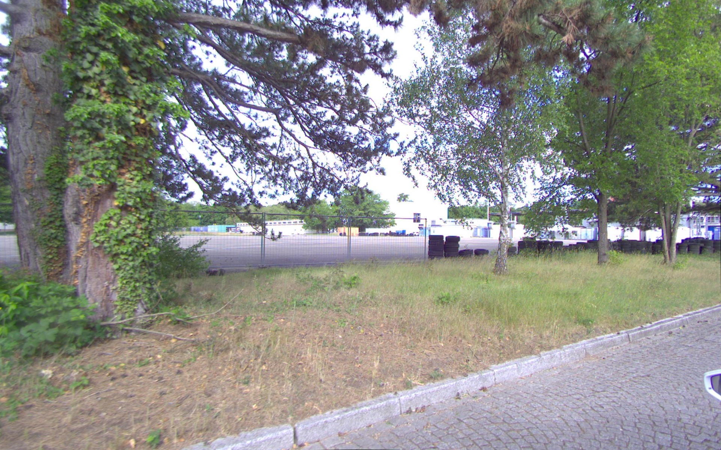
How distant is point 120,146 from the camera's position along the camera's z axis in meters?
3.78

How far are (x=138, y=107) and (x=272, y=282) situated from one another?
4367mm

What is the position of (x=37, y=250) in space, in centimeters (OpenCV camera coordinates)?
(-451, 31, 512)

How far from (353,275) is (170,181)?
24.0ft

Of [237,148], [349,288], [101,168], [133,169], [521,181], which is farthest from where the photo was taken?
[237,148]

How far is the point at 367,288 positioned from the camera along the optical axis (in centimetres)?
670

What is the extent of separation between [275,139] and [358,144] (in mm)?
2275

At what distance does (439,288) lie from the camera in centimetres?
625

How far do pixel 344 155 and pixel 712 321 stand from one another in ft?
31.9

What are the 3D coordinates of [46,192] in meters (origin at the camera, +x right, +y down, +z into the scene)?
(-4.46, -0.47, 5.21)

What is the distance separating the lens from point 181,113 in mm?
3827

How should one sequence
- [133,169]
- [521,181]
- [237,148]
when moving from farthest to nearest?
1. [237,148]
2. [521,181]
3. [133,169]

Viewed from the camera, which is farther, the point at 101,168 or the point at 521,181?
the point at 521,181

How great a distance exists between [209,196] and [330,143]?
13.2 ft

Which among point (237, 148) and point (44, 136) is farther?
point (237, 148)

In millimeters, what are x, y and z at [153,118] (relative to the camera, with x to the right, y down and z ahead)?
(-2195, -1098, 3872)

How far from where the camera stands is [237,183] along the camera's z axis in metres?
10.4

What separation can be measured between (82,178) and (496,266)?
33.2 feet

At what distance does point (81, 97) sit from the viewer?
12.0 feet

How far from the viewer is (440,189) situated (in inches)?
501

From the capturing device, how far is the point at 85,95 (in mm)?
3710

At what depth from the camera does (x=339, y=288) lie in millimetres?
6801
